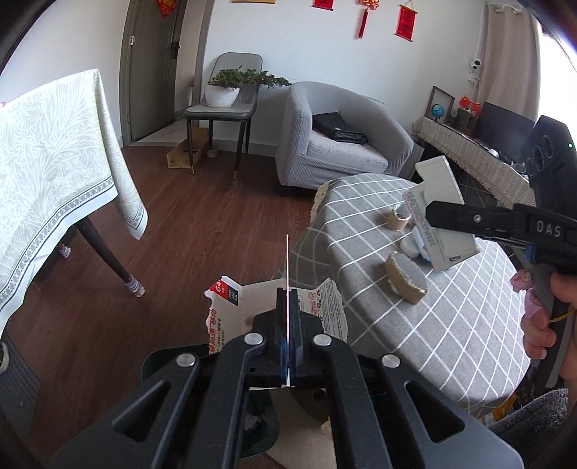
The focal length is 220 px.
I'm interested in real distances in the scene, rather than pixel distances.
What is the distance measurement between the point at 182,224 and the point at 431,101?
1.98 metres

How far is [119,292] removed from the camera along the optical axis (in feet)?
2.12

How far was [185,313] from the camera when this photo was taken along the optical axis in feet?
2.19

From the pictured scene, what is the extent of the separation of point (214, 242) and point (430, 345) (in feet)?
2.94

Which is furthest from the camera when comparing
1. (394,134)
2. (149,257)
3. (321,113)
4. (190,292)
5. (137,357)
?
(321,113)

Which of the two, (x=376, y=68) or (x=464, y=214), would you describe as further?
(x=376, y=68)

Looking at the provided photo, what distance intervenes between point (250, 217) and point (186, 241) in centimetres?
33.9

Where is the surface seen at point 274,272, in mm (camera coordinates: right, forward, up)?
(-48, 869, -132)

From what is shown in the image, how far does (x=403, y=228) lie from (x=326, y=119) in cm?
121.8

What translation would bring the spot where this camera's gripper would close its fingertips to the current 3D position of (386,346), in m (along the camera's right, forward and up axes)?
(0.089, 0.035, -0.061)

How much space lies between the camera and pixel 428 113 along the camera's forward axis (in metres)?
1.30

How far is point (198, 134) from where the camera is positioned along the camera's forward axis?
1509mm

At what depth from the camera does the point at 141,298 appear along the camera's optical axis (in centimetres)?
65.7

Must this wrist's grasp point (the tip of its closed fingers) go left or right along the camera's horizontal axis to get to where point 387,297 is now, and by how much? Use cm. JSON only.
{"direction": "right", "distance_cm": 10.1}

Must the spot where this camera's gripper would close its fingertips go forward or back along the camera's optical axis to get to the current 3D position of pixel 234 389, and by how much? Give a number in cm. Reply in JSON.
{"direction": "back", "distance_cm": 7.7}

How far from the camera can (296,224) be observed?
3.644ft

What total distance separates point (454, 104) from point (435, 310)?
6.572 feet

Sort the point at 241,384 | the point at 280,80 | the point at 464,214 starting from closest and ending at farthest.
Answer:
1. the point at 241,384
2. the point at 464,214
3. the point at 280,80

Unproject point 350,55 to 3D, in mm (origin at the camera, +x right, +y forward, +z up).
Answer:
(458, 1128, 1316)

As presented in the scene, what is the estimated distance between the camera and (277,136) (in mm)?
1581

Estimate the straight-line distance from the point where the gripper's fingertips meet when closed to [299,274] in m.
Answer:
0.18

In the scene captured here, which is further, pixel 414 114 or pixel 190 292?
pixel 414 114

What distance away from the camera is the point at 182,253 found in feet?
2.79

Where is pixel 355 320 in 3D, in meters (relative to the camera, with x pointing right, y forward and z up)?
(0.064, 0.190, -0.076)

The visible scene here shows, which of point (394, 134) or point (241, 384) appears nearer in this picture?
point (241, 384)

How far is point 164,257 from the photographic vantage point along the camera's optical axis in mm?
817

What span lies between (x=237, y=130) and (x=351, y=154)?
38.69 inches
